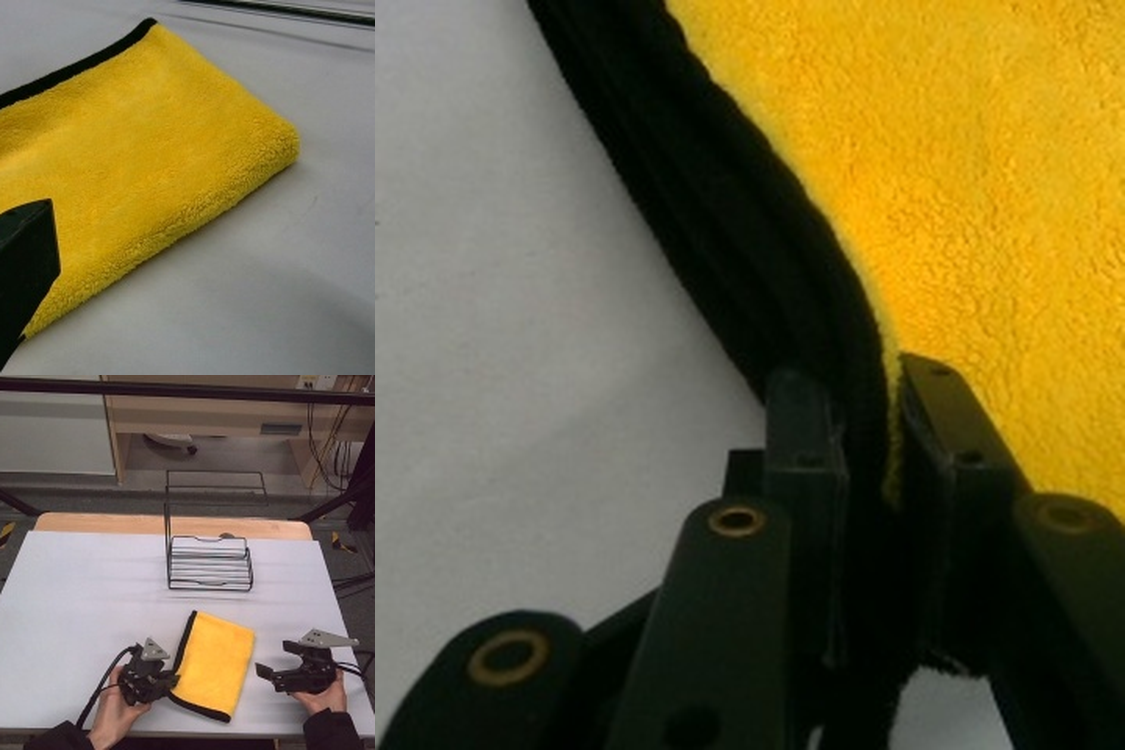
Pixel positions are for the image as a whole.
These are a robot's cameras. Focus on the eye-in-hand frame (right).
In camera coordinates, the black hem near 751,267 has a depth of 11.6 centimetres.
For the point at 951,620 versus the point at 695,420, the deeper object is the point at 695,420.
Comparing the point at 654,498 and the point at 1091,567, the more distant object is the point at 654,498.
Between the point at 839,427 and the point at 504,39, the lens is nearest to the point at 839,427.
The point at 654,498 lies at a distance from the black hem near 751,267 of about 4.3 centimetres.
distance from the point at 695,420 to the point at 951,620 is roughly 6.1 centimetres
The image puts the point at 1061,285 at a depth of 13.2 centimetres.
